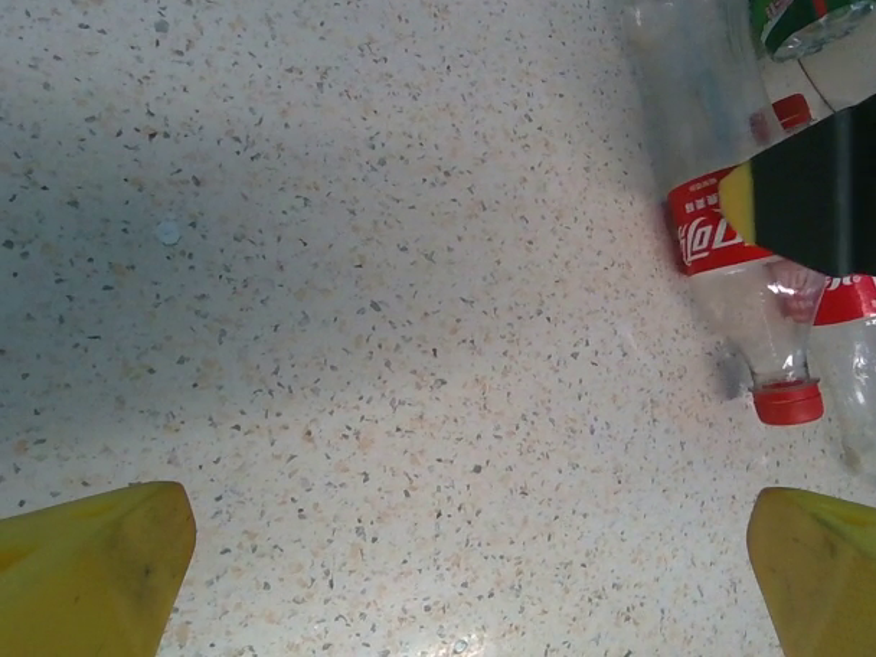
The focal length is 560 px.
Relative to the gripper's fingertips, the green-labelled bottle located at (807, 2) is positioned 20.1cm to the right, 8.6cm up and 31.7cm forward.
